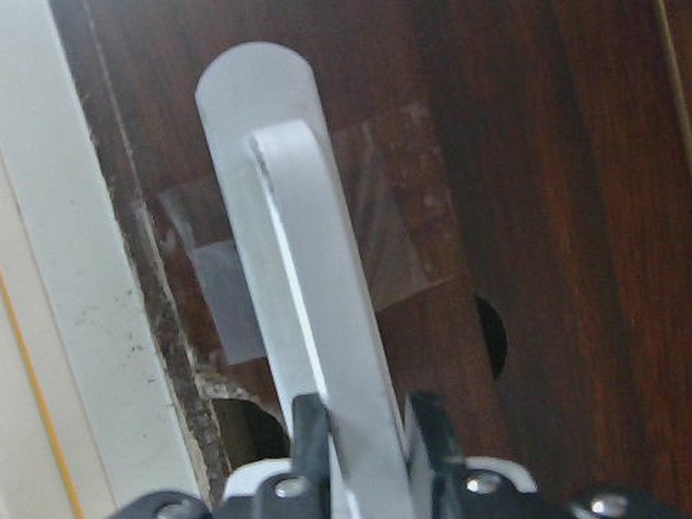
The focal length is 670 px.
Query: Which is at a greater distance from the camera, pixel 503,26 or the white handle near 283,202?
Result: Pixel 503,26.
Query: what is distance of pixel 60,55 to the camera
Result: 20.4 centimetres.
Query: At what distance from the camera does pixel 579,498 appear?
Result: 10.8 centimetres.
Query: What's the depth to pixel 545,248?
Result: 22.8 centimetres.
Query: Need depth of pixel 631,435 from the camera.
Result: 23.8 centimetres.
